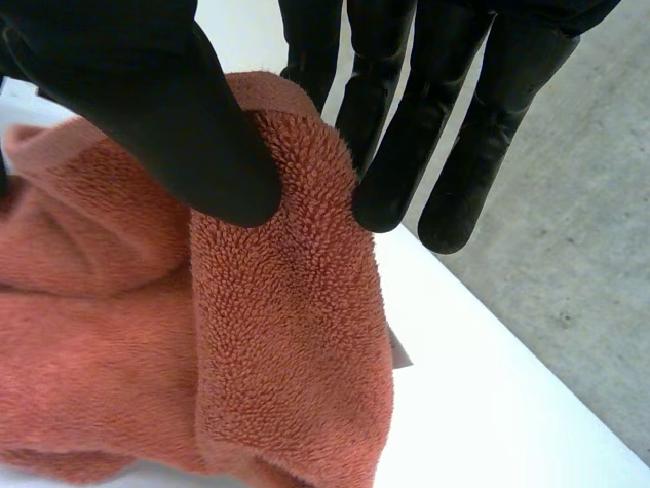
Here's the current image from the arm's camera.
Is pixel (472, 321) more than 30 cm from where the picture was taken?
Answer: yes
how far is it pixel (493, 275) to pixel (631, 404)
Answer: 25.4 cm
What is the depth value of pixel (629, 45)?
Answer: 56.8 cm
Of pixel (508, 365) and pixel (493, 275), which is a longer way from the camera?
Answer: pixel (493, 275)
